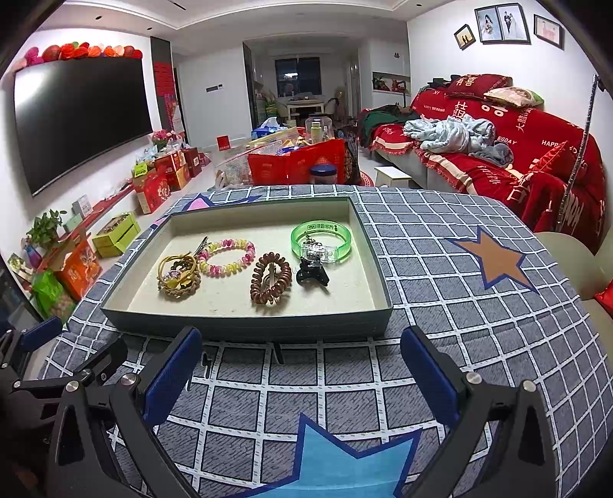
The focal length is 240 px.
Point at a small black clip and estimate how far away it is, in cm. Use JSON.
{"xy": [309, 268], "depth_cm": 23.9}
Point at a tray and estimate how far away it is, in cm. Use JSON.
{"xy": [316, 322], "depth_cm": 17.5}
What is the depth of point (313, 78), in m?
4.334
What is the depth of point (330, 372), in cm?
16.9
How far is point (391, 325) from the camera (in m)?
0.197
